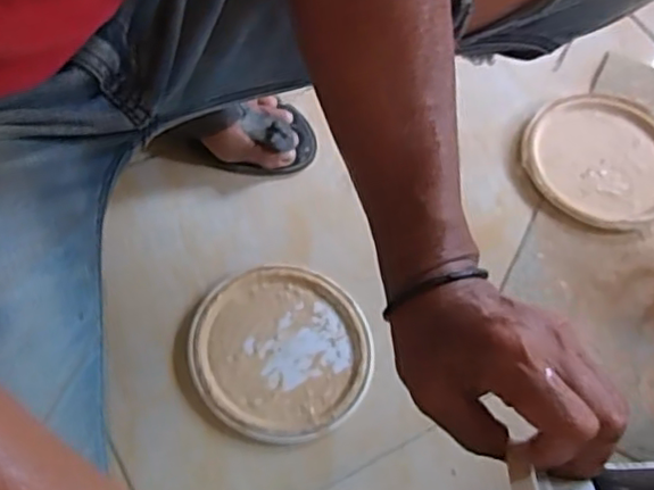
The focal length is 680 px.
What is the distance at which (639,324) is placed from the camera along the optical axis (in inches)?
29.74

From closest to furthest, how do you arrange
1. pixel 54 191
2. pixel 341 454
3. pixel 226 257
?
pixel 54 191
pixel 341 454
pixel 226 257

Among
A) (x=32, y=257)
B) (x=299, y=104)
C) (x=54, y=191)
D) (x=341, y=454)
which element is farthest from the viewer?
(x=299, y=104)

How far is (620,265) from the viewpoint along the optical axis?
79.1cm

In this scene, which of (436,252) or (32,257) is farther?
(436,252)

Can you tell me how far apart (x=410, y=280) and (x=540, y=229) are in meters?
0.43

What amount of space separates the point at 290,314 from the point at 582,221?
13.36 inches

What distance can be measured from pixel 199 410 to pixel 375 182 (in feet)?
1.10

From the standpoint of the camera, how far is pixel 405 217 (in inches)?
15.98

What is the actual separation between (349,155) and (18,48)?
19.8 cm

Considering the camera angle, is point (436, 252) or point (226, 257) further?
point (226, 257)

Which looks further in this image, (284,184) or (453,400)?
(284,184)

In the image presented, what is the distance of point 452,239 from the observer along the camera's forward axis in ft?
1.35

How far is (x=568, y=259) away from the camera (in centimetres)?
78.2

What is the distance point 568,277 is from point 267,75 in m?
0.42

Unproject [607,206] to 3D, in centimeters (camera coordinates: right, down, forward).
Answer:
(29.7, -3.9, 81.1)

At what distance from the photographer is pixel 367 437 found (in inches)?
26.29

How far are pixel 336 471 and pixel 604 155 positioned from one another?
482mm

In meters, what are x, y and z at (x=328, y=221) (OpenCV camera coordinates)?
(-0.003, -0.025, 0.759)

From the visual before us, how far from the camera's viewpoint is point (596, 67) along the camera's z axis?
35.54 inches

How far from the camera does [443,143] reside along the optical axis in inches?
16.03

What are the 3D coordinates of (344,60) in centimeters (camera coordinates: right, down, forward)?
(0.7, -10.3, 39.8)

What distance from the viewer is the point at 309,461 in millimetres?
644
